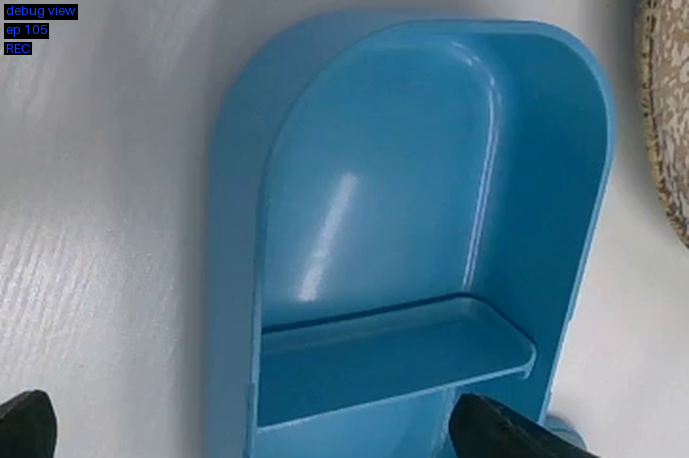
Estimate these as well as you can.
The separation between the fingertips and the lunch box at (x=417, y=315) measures 0.10 m.
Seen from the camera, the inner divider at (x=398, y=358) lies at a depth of 0.22 m.
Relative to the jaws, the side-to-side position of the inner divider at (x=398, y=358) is 0.04 m right.
